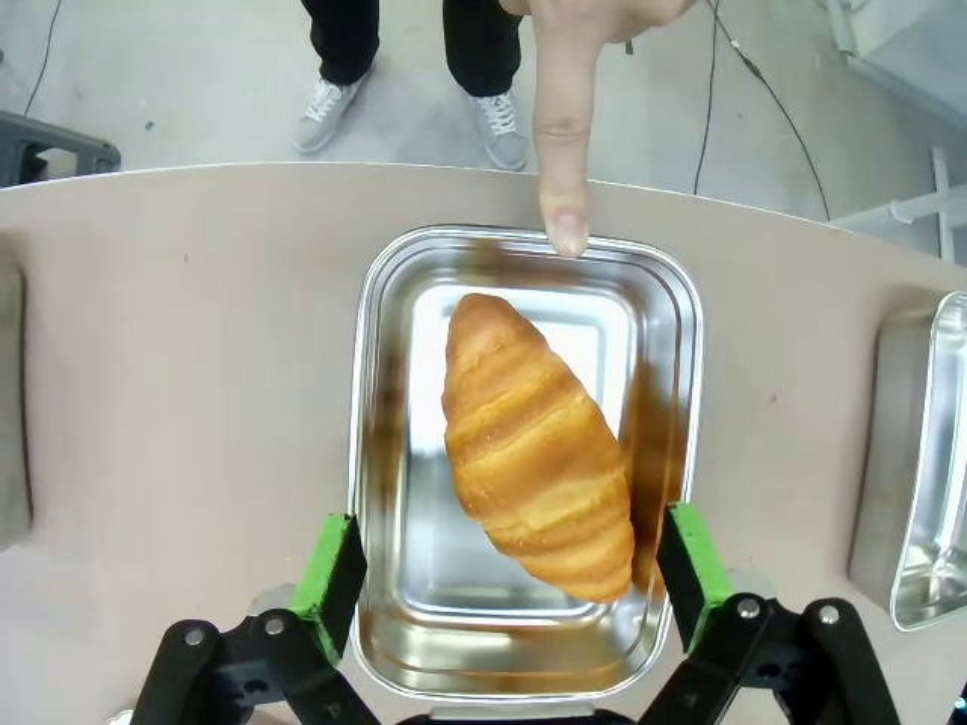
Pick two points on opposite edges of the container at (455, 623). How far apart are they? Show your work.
Physical size ≈ 12.8 cm
Edge pixels: (350, 455), (691, 479)
Size in the image = √((691 - 350)² + (479 - 455)²) = 342 px
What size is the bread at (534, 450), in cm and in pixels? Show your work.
Physical size ≈ 11.9 cm
Edge pixels: (510, 306), (557, 585)
Size in the image = √((557 - 510)² + (585 - 306)²) = 283 px
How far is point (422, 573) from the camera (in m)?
0.248
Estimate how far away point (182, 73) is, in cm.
109.0
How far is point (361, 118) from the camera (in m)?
1.123
